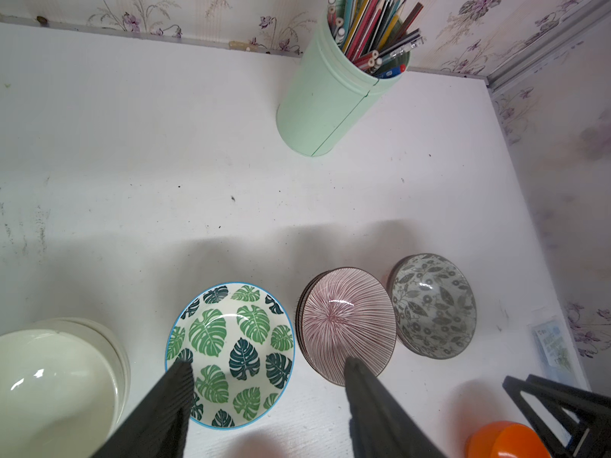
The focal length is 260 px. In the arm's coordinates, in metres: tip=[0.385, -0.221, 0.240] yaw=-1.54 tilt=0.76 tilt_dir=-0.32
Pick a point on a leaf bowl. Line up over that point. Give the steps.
Leaf bowl: at (221, 329)
Where the gripper would land: (212, 319)
Gap right in the image ≈ 0.011 m
Gap up in the image ≈ -0.010 m
Image right, in the arm's axes = (cos(yaw), sin(yaw)) = (cos(-1.54), sin(-1.54)) = (0.031, -1.000)
Image up, in the arm's axes = (-sin(yaw), cos(yaw)) = (1.000, 0.031)
Move = gap right × image right + gap up × image up = 0.011 × (0.031, -1.000) + (-0.010) × (1.000, 0.031) = (-0.010, -0.011) m
New position = tip + move = (0.385, -0.221) + (-0.010, -0.011) = (0.375, -0.232) m
Length of the move = √((-0.010)² + (-0.011)²) = 0.015 m
Lined up before the move (within 0.02 m)? 0.015 < 0.02, so yes
